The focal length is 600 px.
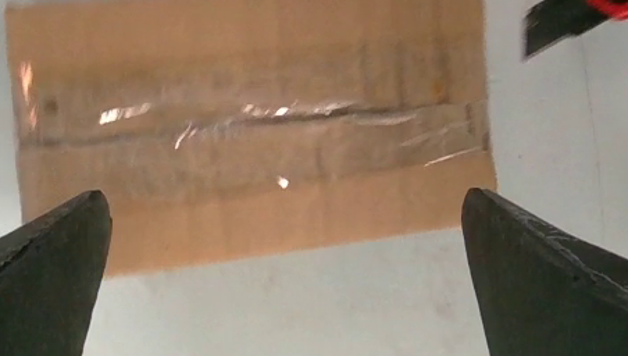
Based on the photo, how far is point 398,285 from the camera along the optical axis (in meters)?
0.374

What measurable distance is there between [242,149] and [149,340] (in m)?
0.178

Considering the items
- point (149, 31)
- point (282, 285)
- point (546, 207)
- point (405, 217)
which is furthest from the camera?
point (546, 207)

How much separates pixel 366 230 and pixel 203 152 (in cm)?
6.8

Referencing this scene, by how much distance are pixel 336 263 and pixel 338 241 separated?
13.6 centimetres

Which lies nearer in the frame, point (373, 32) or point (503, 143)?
point (373, 32)

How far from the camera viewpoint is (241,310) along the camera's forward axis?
354 millimetres

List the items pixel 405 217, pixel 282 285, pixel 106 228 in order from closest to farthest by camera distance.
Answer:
pixel 106 228 → pixel 405 217 → pixel 282 285

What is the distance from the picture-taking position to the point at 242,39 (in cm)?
21.1

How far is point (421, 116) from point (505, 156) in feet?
0.547

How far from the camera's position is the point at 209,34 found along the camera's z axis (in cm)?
20.9

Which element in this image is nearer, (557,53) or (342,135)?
(342,135)

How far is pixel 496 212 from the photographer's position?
0.129 m

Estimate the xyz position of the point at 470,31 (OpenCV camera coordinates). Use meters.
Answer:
(0.060, -0.057, 0.229)

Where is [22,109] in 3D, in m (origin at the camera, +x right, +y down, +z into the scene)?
(-0.099, -0.023, 0.198)

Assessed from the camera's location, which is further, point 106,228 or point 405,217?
point 405,217

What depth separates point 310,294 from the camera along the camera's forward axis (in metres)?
0.362

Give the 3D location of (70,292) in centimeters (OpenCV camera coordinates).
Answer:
(-5.1, 2.4, 12.4)

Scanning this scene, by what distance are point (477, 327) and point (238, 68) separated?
259 mm

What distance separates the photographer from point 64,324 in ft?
0.397

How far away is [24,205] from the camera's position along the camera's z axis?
0.205m

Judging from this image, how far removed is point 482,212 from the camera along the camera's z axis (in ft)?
0.448

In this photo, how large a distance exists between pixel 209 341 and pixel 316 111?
18.9 cm
